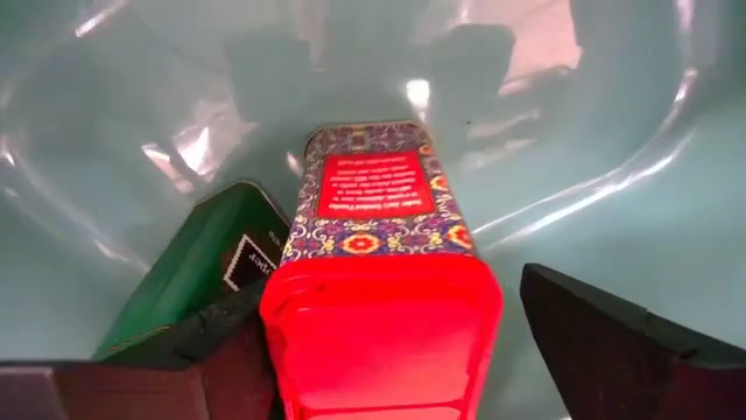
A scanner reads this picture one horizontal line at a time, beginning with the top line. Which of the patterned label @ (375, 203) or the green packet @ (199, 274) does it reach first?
the patterned label
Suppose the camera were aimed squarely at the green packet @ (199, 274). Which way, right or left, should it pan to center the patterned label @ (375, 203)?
right
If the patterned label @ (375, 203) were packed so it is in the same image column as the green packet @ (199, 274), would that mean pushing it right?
no
